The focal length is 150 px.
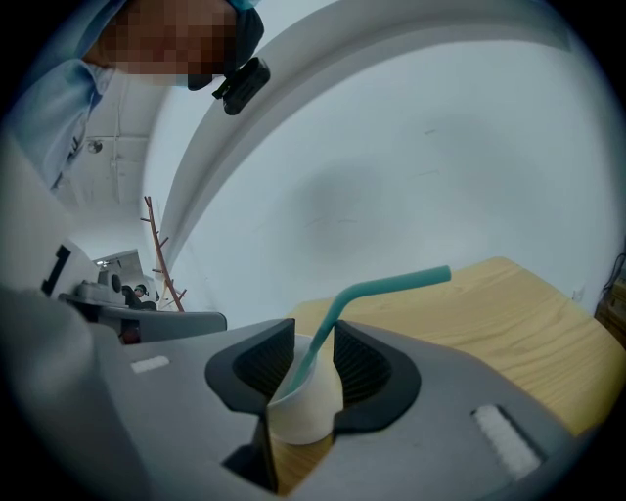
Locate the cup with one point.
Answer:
(307, 406)

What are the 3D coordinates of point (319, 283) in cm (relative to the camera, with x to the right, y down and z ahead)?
(1.7, 10.8, 45.8)

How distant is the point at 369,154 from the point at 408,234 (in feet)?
0.705

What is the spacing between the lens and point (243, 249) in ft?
1.939

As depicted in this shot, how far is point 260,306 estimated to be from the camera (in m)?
0.634

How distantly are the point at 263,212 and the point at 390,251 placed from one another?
42.0 centimetres

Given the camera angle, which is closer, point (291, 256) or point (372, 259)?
point (372, 259)

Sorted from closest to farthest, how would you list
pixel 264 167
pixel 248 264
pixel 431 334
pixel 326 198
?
pixel 431 334
pixel 326 198
pixel 264 167
pixel 248 264

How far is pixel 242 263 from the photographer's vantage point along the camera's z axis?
0.618 meters

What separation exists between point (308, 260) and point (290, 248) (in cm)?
7.6

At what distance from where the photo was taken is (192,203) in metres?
0.744

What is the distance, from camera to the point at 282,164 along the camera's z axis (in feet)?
1.379

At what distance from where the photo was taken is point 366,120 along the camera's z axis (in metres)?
0.289

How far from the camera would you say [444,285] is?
24.3cm

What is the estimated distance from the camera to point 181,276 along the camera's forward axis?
46.80 inches

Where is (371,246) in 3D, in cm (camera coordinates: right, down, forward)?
(14.5, -0.8, 36.1)

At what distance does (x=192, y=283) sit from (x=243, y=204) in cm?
104.3

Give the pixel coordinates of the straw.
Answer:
[391,287]

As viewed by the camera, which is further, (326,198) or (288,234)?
(288,234)
